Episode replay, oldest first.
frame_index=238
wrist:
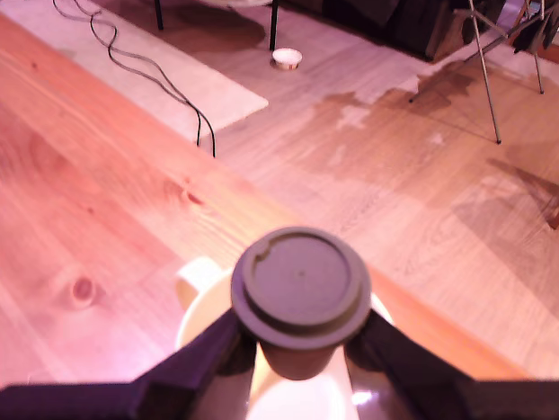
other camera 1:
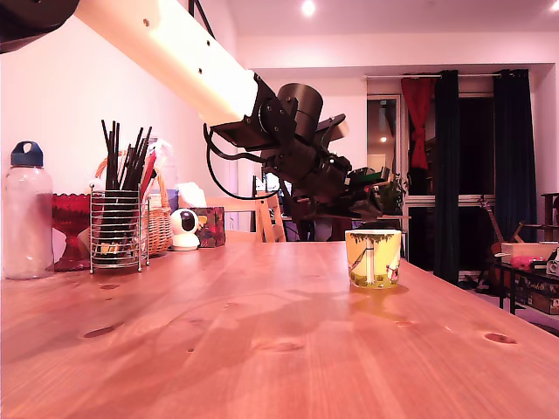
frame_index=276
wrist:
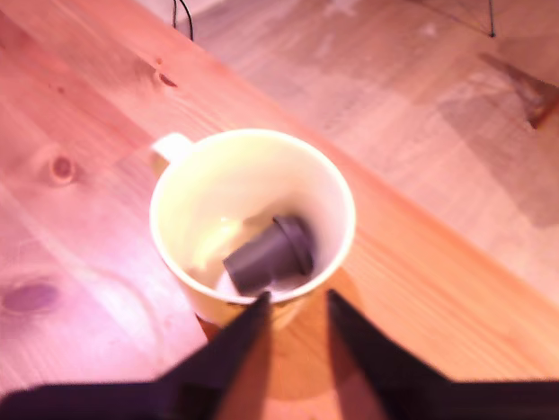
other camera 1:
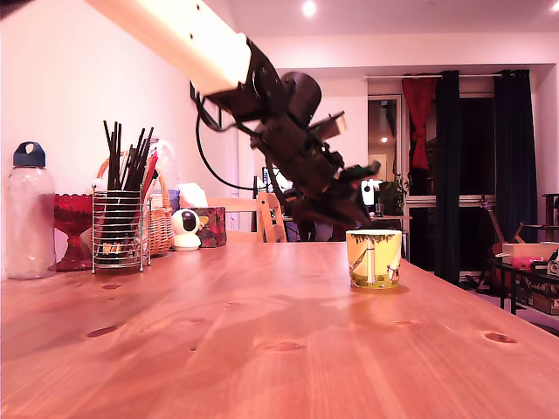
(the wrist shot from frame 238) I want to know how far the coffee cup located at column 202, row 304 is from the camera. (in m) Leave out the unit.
0.16

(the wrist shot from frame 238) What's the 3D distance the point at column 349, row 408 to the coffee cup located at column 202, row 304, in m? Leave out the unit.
0.10

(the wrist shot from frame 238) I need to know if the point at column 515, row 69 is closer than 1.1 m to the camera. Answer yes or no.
no

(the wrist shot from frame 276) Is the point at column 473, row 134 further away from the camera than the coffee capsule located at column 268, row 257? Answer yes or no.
yes

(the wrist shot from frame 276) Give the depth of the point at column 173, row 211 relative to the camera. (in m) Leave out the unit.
0.17

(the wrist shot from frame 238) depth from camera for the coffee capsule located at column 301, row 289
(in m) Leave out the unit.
0.10

